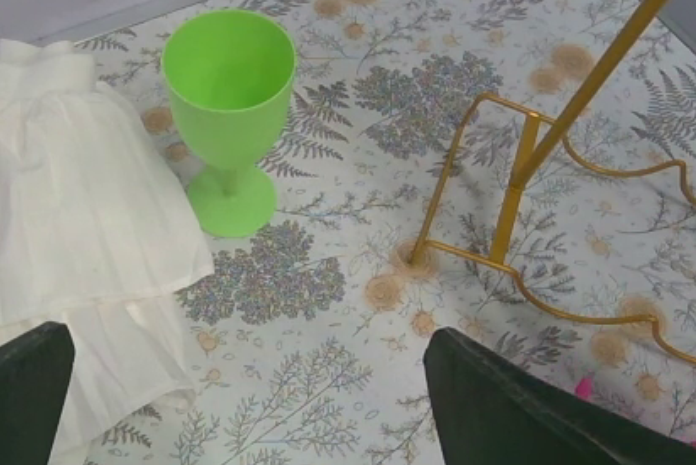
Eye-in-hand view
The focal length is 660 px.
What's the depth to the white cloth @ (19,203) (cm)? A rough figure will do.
About 48cm.

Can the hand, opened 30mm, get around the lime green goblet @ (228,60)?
Nope.

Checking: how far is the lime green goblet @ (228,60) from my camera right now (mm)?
Roughly 445mm from the viewpoint.

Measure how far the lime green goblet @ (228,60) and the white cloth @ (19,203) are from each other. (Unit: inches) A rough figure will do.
It comes to 7in.

